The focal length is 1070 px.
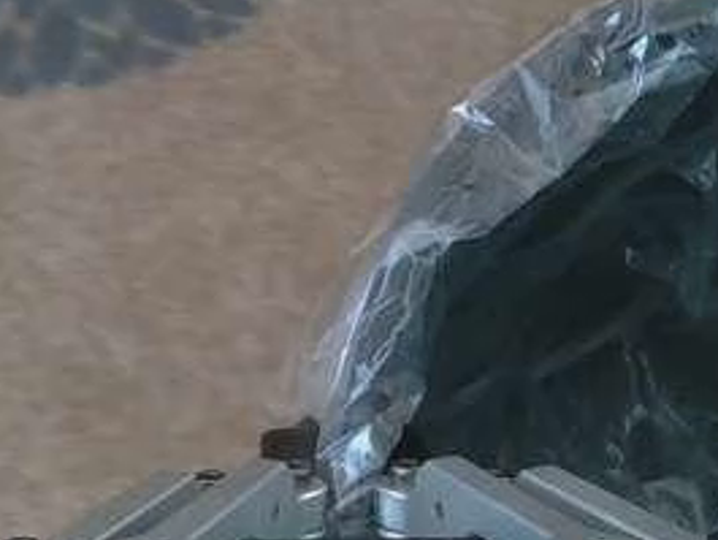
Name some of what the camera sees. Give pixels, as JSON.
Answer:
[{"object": "plastic liner", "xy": [497, 242]}]

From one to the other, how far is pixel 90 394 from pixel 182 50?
0.702 ft

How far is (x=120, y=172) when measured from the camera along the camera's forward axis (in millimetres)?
567

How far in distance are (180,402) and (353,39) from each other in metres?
0.245

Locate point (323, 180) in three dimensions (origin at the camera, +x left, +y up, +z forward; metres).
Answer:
(0.020, 0.049, 0.582)

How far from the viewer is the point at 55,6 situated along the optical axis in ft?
2.009

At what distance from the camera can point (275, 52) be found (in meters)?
0.617

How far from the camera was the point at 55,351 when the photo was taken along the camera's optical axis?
1.697 feet

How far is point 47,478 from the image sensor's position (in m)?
0.489

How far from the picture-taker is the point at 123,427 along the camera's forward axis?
19.89 inches

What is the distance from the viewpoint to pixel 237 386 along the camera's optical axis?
0.522 meters

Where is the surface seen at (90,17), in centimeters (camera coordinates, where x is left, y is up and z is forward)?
(15.8, 14.8, 61.1)

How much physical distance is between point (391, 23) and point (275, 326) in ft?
0.698

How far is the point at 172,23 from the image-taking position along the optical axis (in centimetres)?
61.8
